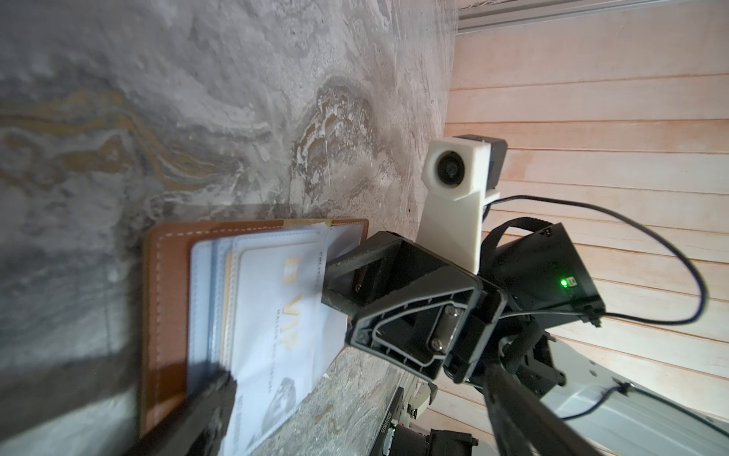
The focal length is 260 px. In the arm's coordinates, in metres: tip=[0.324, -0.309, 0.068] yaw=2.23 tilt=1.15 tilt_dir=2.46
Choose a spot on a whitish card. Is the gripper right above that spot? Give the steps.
Whitish card: at (276, 315)
Going straight down, the gripper lands at: (263, 349)
Gap right in the image ≈ 0.008 m
Gap up in the image ≈ 0.010 m
Image right, in the arm's axes = (cos(yaw), sin(yaw)) = (cos(2.23), sin(2.23)) = (-0.612, 0.790)
Image up, in the arm's axes = (-sin(yaw), cos(yaw)) = (-0.790, -0.612)
Move = gap right × image right + gap up × image up = 0.008 × (-0.612, 0.790) + 0.010 × (-0.790, -0.612) = (-0.013, 0.000) m
Goal = tip + move = (0.324, -0.309) + (-0.013, 0.000) = (0.311, -0.309) m
Length of the move = √((-0.013)² + 0.000²) = 0.013 m
Lined up (within 0.02 m)? 0.013 < 0.02, so yes
